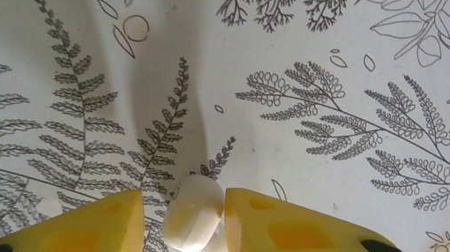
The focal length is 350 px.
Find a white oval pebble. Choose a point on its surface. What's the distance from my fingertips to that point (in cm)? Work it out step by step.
Where the fingertips would meet: at (185, 206), depth ≈ 9.3 cm
White oval pebble: at (192, 217), depth ≈ 9.5 cm
Ahead = object depth - fingertip depth = 9.5 - 9.3 = 0.2 cm
Right of the fingertips ≈ 0.2 cm
Down from the fingertips ≈ 0.4 cm
Straight-line distance = √(ahead² + right² + down²) = √(0.2² + 0.2² + 0.4²) = 0.5 cm
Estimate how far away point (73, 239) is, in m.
0.071
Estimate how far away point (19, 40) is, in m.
0.094
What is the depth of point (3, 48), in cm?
9.3
